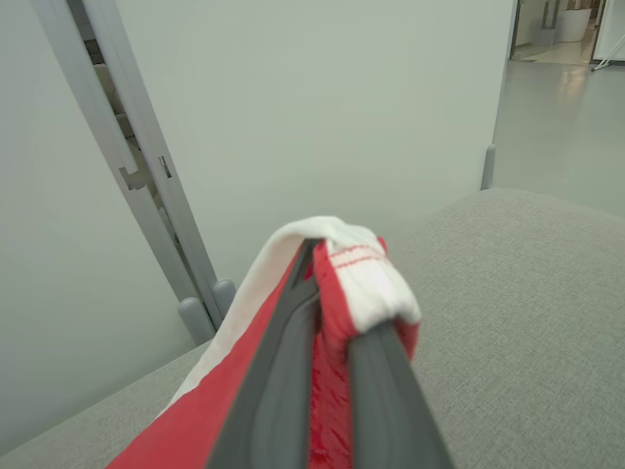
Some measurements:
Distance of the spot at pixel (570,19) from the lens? Its depth is about 308.7 cm.
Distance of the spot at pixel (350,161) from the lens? Its depth is about 70.4 cm.
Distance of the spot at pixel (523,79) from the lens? Its depth is about 289.8 cm.
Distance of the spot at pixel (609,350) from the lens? Its depth is about 27.0 cm.
